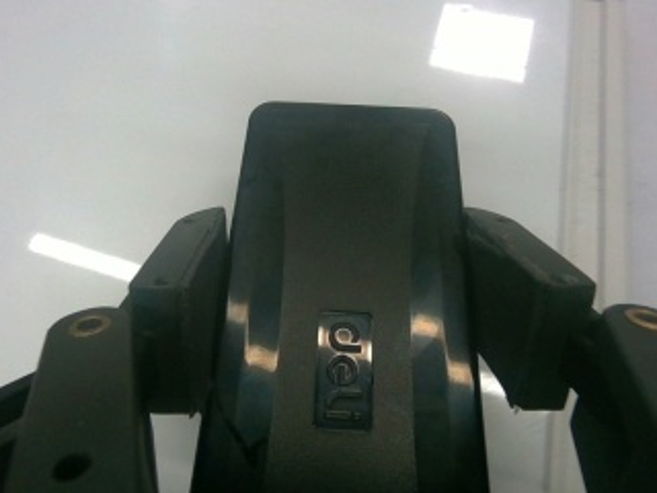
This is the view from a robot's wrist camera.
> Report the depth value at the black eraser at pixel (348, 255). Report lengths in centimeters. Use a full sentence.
The z-distance from the camera to the black eraser at pixel (348, 255) is 8.9 centimeters.
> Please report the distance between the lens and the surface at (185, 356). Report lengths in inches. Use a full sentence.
The camera is separated from the surface at (185, 356) by 2.8 inches.
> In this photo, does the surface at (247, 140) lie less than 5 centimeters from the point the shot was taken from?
No
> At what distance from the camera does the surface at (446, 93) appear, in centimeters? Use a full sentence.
From the lens, the surface at (446, 93) is about 15.4 centimeters away.
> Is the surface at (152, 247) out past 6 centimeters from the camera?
Yes
